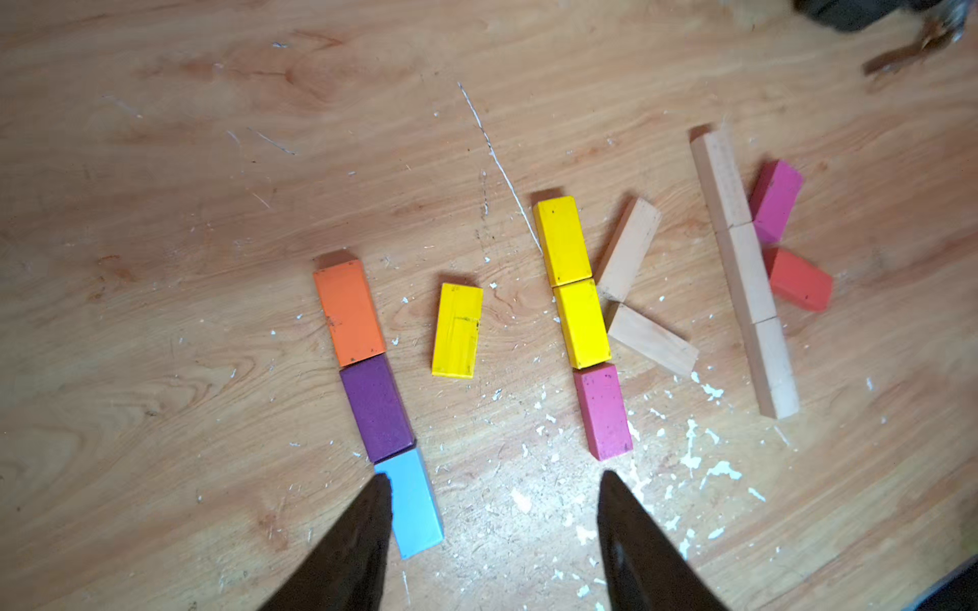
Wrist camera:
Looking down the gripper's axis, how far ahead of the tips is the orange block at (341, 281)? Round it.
about 0.14 metres
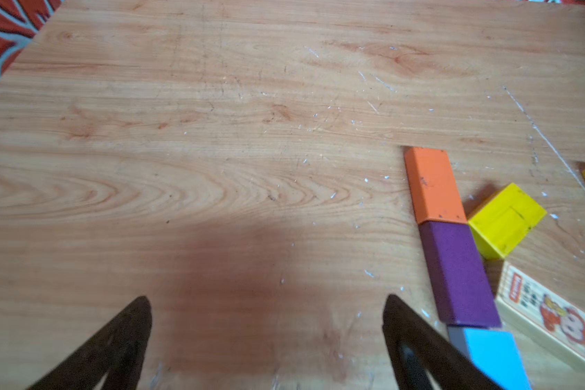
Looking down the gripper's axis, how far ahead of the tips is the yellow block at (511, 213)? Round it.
about 0.08 metres
